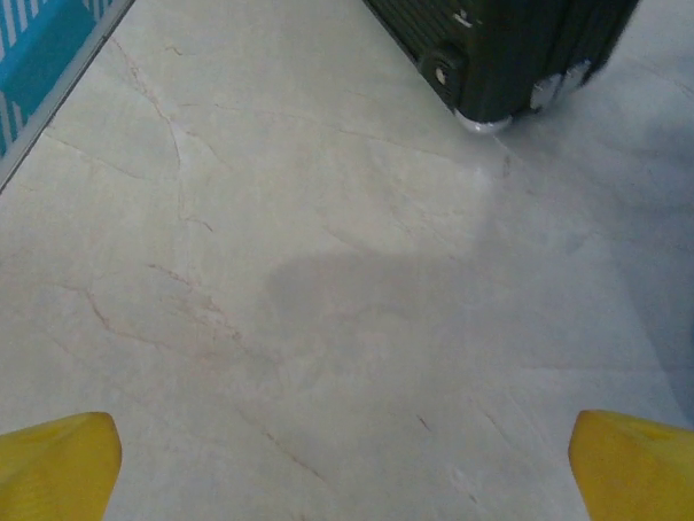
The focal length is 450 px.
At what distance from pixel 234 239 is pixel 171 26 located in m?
0.139

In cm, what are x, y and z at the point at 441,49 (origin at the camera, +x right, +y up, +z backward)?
(3.3, 7.3, -15.8)

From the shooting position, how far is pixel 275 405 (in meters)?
0.164

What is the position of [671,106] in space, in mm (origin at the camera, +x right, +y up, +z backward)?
(135, 64, -189)

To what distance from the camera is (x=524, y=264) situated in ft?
0.563

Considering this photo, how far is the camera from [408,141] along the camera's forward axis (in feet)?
0.650

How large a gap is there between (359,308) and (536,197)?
8.3 centimetres

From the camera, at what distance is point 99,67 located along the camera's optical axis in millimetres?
241

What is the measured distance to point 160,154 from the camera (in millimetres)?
214

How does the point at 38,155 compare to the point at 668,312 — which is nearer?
the point at 668,312

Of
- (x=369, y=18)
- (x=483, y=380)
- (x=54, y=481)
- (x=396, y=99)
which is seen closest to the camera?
(x=54, y=481)

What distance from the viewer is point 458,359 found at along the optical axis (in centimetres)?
16.2

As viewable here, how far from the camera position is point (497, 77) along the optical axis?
0.151m

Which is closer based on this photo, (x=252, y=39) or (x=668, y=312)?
(x=668, y=312)

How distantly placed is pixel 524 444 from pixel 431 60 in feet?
0.457

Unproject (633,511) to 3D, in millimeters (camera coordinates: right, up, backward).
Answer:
(48, -42, -75)

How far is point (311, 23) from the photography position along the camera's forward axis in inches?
9.14

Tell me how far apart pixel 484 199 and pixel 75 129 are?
0.669 ft

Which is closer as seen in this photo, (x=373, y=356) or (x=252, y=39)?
(x=373, y=356)

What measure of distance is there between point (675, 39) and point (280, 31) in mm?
183

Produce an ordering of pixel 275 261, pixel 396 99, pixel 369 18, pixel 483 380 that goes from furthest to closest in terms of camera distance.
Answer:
pixel 369 18 > pixel 396 99 > pixel 275 261 > pixel 483 380

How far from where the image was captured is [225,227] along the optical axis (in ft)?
0.636

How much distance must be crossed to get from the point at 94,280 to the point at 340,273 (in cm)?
10.8
